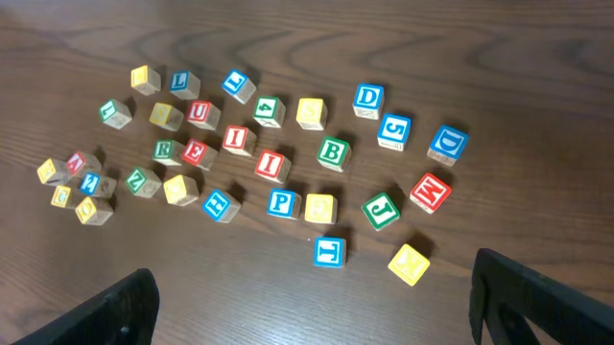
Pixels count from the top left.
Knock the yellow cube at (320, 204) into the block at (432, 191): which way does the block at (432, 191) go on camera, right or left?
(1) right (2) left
1
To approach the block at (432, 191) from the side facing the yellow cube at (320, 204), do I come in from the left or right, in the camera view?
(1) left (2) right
1
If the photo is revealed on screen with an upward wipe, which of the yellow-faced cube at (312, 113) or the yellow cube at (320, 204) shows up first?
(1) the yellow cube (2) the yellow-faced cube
1
